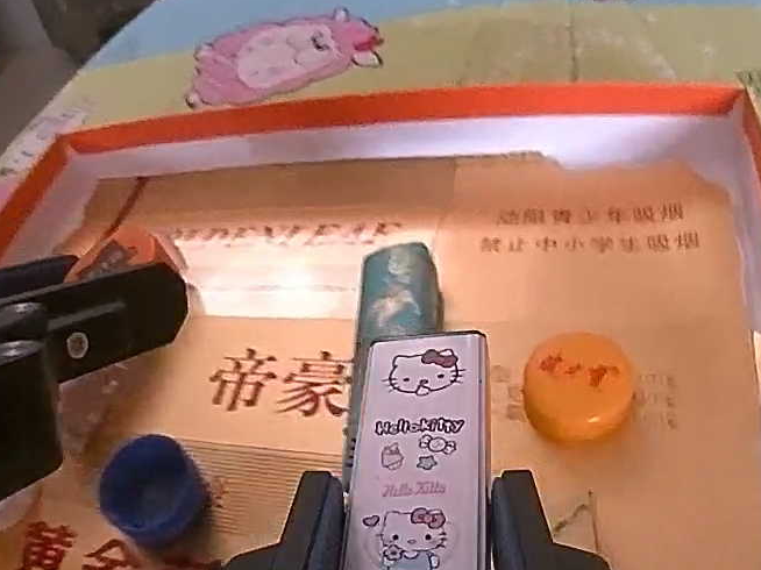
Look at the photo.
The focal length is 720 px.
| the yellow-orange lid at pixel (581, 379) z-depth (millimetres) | 182 |
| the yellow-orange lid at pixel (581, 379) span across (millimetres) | 29 |
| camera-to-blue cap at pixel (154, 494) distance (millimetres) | 190 |
